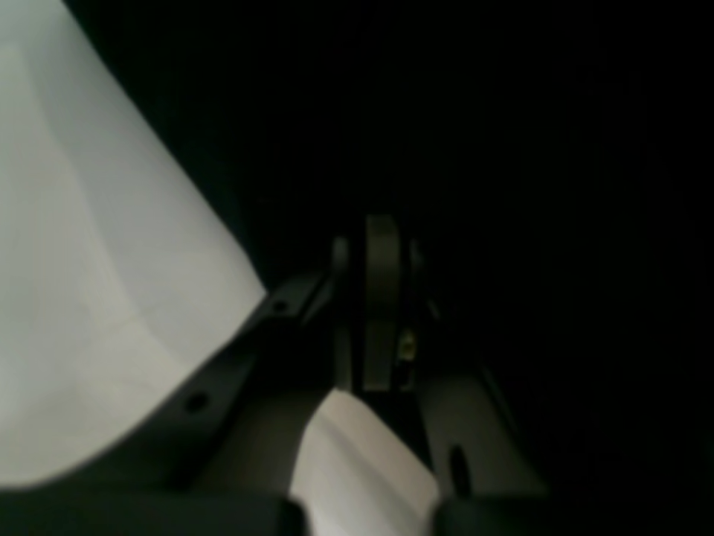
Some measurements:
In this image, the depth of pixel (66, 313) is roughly 13.1 centimeters.
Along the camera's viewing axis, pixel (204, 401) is 6.4 centimeters out.
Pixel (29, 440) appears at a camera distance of 12.9 centimeters.
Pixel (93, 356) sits 13.1 centimeters from the camera.
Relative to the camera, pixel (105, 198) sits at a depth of 13.3 centimeters.
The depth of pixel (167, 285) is 13.3 centimeters.
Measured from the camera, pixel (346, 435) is 12.8 centimeters away.
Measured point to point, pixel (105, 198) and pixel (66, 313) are 3.9 centimeters apart.
